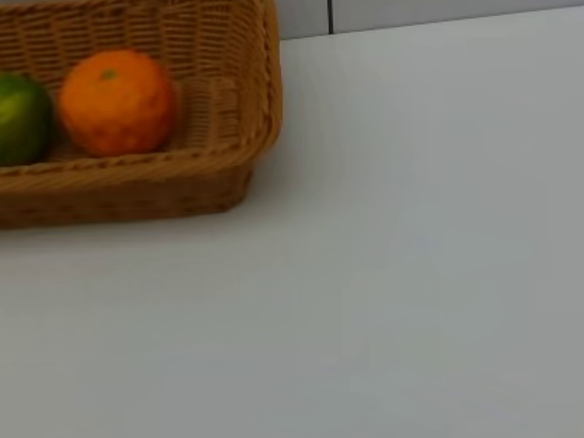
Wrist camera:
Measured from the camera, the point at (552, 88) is 23.6 in away.
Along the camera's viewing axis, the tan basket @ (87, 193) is 19.6 in out.
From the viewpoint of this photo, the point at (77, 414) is 17.3 in away.
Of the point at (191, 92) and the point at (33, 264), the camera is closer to the point at (33, 264).
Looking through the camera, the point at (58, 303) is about 19.5 in away.
